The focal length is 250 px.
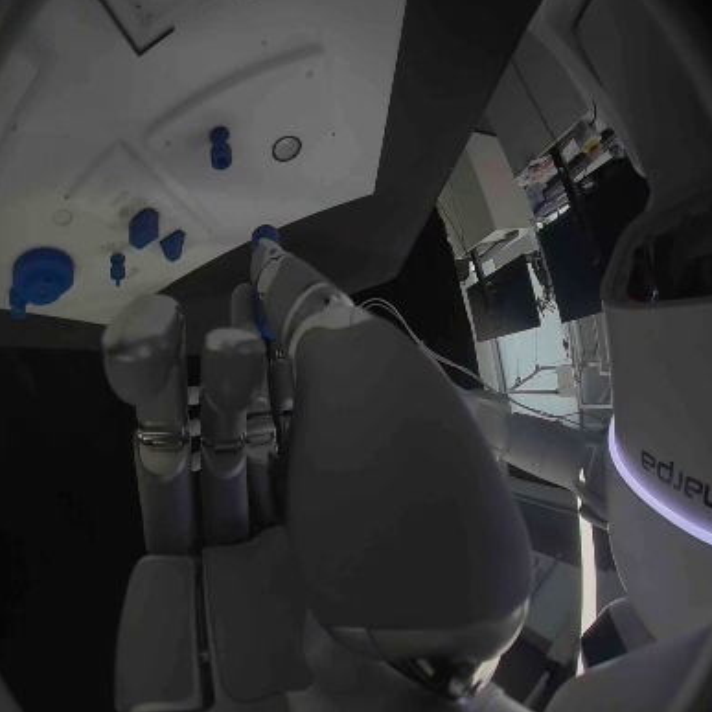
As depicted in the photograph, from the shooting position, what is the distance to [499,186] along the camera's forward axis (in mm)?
1308

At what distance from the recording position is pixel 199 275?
10.32 inches

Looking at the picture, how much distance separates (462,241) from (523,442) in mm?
1422

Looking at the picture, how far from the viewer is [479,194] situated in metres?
1.311

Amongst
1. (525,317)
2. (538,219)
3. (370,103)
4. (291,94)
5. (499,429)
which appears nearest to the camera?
(291,94)

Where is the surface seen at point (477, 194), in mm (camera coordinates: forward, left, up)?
(1323, -759, 796)

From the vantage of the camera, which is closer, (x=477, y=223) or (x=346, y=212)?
(x=346, y=212)

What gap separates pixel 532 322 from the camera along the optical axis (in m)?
1.279

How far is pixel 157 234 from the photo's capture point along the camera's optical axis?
0.141 meters

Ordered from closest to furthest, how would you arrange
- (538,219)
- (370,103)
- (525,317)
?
(370,103)
(525,317)
(538,219)

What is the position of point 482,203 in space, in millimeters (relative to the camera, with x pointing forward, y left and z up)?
(1313, -784, 743)

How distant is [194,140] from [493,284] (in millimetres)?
1809

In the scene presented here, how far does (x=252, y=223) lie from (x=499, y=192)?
1.646 metres

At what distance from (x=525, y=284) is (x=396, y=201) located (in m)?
1.426

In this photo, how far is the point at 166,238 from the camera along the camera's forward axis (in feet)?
0.556

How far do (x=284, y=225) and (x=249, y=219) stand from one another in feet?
0.153

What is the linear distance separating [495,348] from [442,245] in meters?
2.491

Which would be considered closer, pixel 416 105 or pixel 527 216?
pixel 416 105

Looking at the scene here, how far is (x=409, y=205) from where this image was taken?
32.0 centimetres

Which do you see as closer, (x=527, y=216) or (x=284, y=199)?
(x=284, y=199)

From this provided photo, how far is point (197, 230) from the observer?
18.9 cm

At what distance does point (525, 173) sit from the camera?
31.23 inches

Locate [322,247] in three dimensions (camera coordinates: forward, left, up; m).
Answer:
(0.350, 0.047, 0.128)
